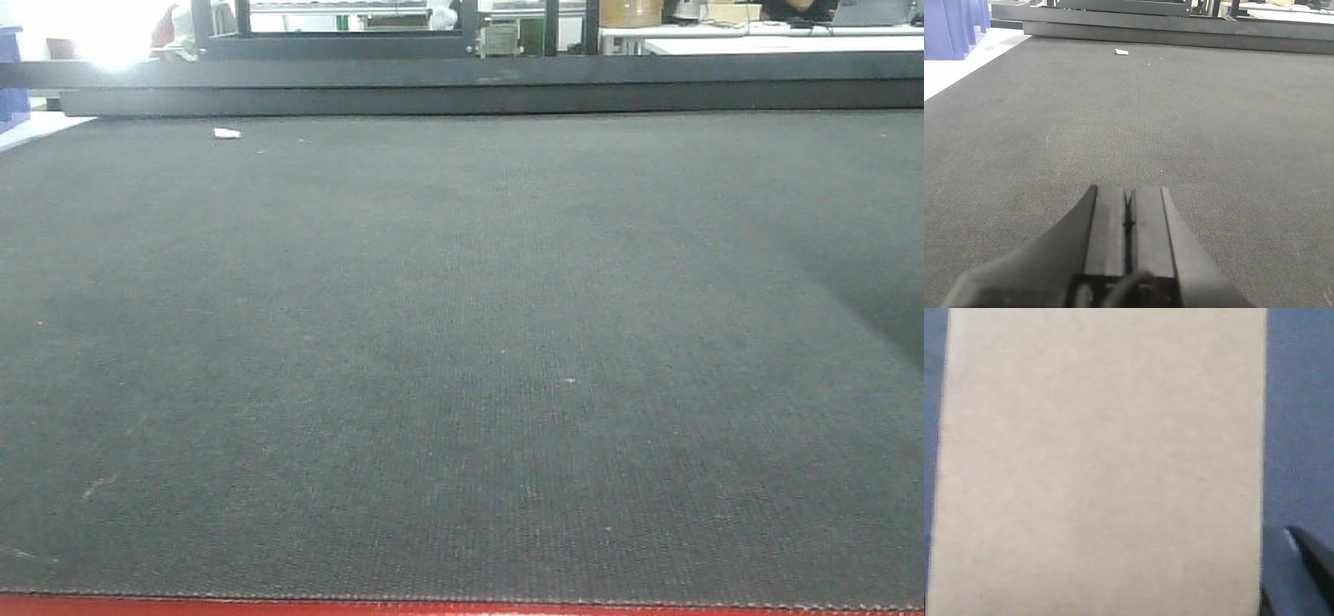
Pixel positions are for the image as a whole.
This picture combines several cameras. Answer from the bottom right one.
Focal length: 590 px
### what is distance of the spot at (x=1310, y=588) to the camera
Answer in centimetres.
10.7 cm

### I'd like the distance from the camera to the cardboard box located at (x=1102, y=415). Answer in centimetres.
8.7 cm

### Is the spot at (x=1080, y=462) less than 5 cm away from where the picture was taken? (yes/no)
no

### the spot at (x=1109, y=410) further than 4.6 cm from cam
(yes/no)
yes

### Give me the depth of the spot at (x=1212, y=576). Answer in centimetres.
8.9 cm

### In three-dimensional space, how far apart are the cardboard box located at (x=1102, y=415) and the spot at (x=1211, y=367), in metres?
0.018 m

